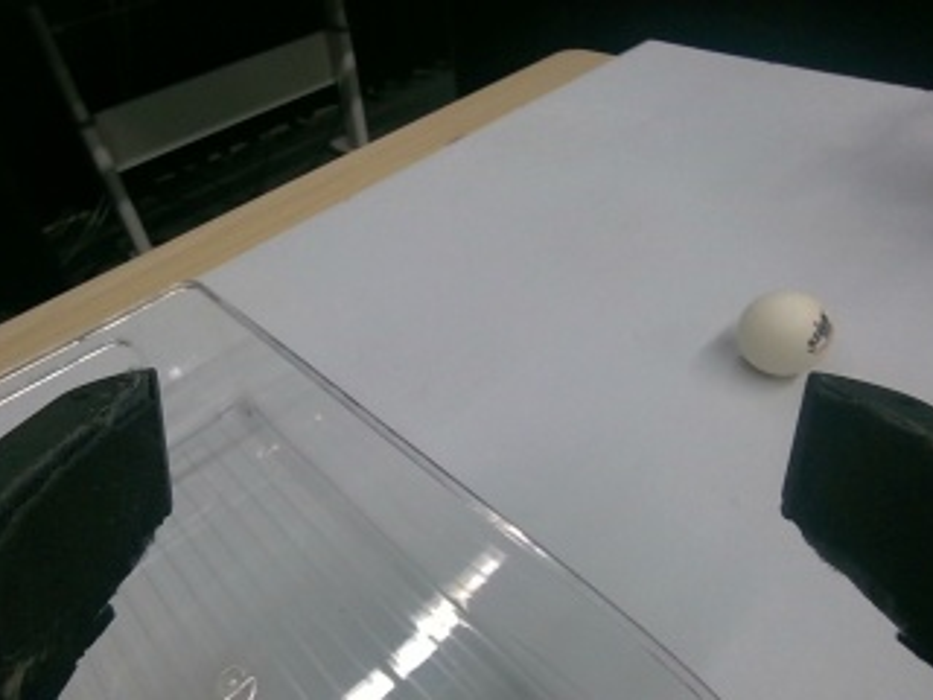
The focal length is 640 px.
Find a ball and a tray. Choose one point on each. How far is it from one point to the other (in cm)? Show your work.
Ball: at (782, 333), depth ≈ 28.2 cm
Tray: at (386, 581), depth ≈ 25.3 cm
Difference in the image plane ≈ 20.2 cm
Depth difference = 28.2 − 25.3 = 2.9 cm
Distance = √(difference in the image plane² + depth difference²) = √(20.2² + 2.9²) = 20.4 cm
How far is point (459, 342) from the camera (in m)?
0.352
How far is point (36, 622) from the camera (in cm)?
6.0
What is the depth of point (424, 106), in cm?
235.8
